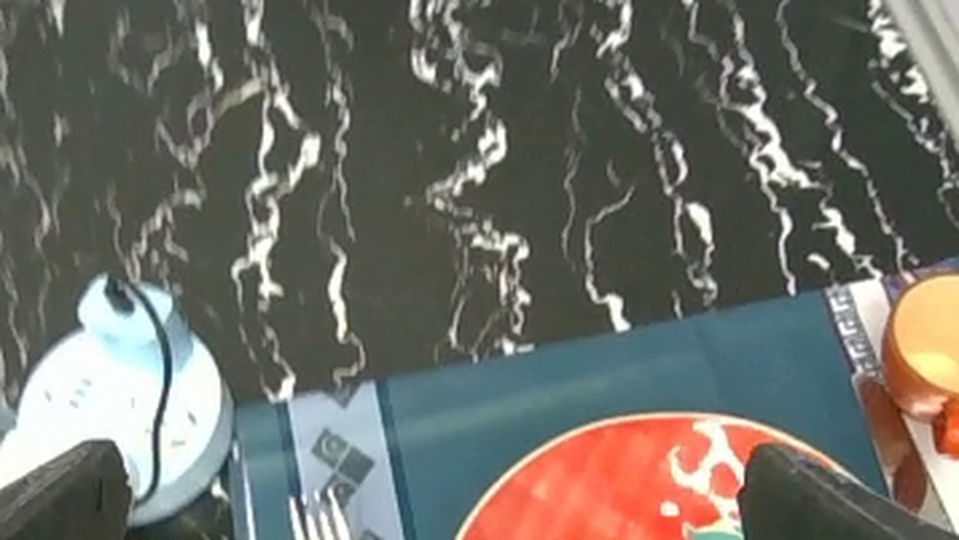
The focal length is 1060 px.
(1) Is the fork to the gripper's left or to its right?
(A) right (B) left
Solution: B
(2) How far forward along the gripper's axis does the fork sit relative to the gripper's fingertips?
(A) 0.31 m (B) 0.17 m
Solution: B
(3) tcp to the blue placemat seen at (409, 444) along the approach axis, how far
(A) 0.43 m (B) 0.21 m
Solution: B
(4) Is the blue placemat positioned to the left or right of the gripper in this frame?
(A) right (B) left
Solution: B
